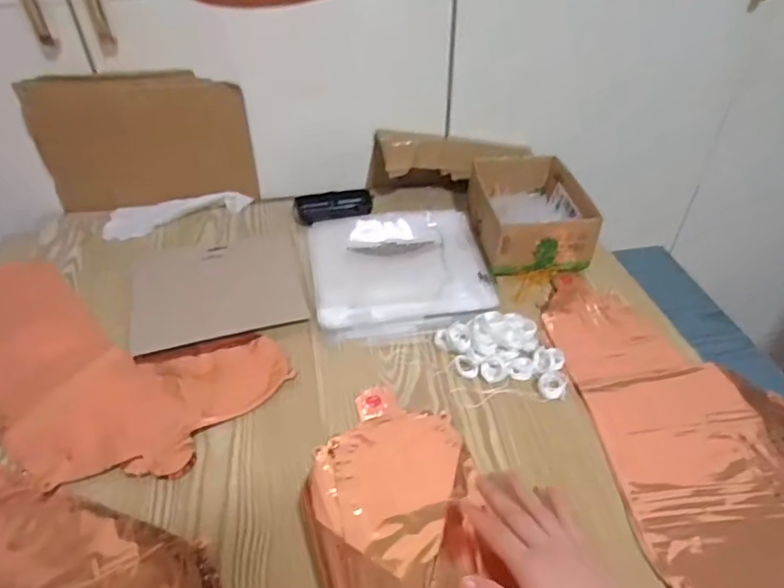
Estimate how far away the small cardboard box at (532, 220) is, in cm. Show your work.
Opposite edges: (469, 216), (602, 216)
True size ~ 17.2 cm
Size in pixels = 602 - 469 = 133 px
Focal length ~ 540 px
Depth = focal length * true size / size in pixels = 540 * 17.2 / 133 = 69.8 cm
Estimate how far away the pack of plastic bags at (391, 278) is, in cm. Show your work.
Opposite edges: (312, 284), (483, 259)
True size ~ 21.8 cm
Size in pixels = sqrt((483 - 312)**2 + (284 - 259)**2) = 173 px
Depth = focal length * true size / size in pixels = 540 * 21.8 / 173 = 68.0 cm
